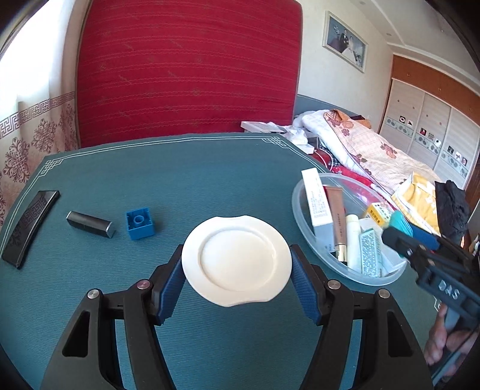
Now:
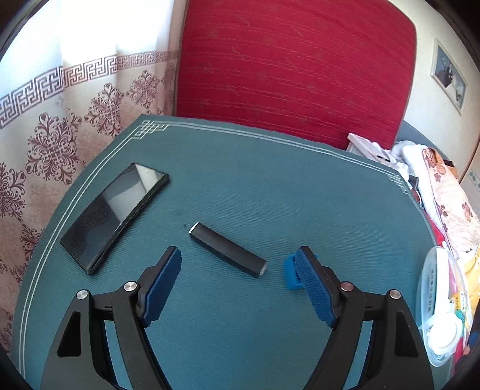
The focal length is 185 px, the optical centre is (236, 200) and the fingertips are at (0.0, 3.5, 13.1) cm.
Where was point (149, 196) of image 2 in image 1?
[47, 208]
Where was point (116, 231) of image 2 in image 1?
[28, 237]
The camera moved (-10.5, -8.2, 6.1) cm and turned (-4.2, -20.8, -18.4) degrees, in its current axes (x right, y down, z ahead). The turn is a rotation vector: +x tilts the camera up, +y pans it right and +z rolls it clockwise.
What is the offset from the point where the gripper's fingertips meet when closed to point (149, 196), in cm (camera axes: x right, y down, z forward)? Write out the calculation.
In image 1: (47, 208)
Lens distortion: too large to triangulate
Depth ≈ 20.7 cm
Right of the camera ≈ -10.5 cm
Down from the camera ≈ -0.5 cm
Offset = (right, down, depth) − fingertips = (-10.5, -0.5, 20.7) − (0.0, 3.5, 13.1) = (-10.5, -4.0, 7.6) cm
Would the fingertips close on that exact spot? no
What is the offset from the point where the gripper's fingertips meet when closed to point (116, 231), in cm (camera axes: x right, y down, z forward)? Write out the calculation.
In image 1: (28, 237)
Lens distortion: too large to triangulate
Depth ≈ 16.8 cm
Right of the camera ≈ -13.0 cm
Down from the camera ≈ 3.3 cm
Offset = (right, down, depth) − fingertips = (-13.0, 3.3, 16.8) − (0.0, 3.5, 13.1) = (-13.0, -0.2, 3.7) cm
Would the fingertips close on that exact spot? no
